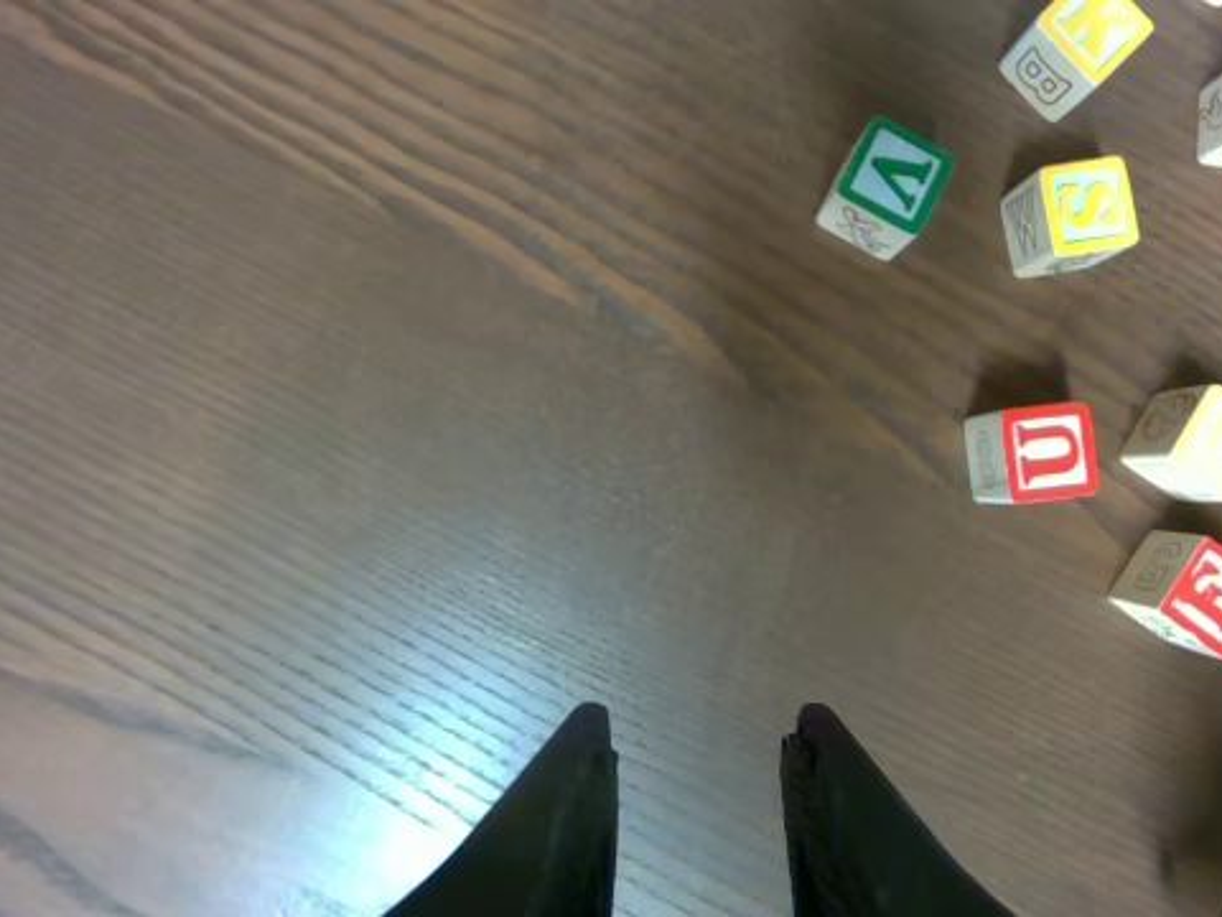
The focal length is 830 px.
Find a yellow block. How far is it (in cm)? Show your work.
Location: (1085, 187)
Edges: (1082, 161), (1097, 251)
Apparent size = √((1097 - 1082)² + (251 - 161)²) = 91 px
True size ≈ 3.0 cm
Depth = focal length · true size / apparent size = 830 · 3.0 / 91 = 27.4 cm
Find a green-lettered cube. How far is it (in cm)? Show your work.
Location: (877, 212)
Edges: (858, 245), (917, 135)
Apparent size = √((917 - 858)² + (245 - 135)²) = 125 px
True size ≈ 3.9 cm
Depth = focal length · true size / apparent size = 830 · 3.9 / 125 = 25.9 cm
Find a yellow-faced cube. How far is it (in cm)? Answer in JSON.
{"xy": [1200, 449], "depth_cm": 26.7}
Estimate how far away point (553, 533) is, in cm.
28.3
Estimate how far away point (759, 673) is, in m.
0.286
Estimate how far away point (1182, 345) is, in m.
0.300
